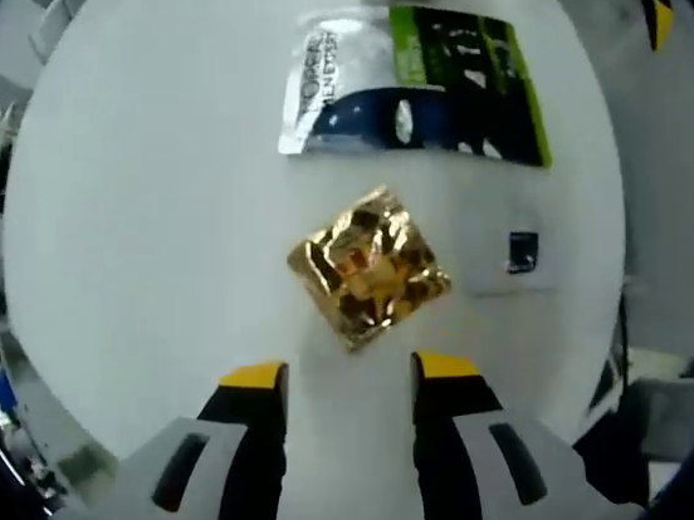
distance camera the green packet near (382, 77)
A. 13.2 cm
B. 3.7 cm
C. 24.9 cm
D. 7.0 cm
A
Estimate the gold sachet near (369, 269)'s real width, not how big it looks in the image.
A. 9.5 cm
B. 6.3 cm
B
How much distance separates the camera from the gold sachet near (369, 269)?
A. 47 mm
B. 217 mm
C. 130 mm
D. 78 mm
C
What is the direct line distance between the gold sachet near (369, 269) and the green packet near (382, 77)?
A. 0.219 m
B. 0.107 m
B
